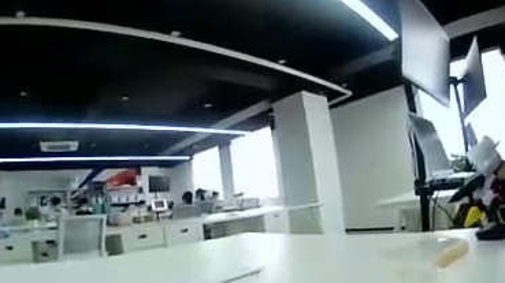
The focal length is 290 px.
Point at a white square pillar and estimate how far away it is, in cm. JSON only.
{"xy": [303, 122], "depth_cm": 479.6}
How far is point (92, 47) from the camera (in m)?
2.862
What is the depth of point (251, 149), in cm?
663.6
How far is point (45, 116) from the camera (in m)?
4.192
